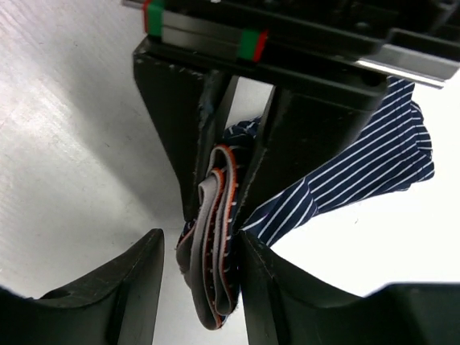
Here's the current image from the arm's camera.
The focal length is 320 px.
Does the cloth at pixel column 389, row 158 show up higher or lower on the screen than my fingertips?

Higher.

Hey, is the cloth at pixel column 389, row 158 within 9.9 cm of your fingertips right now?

No.

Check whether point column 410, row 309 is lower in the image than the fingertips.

Yes.

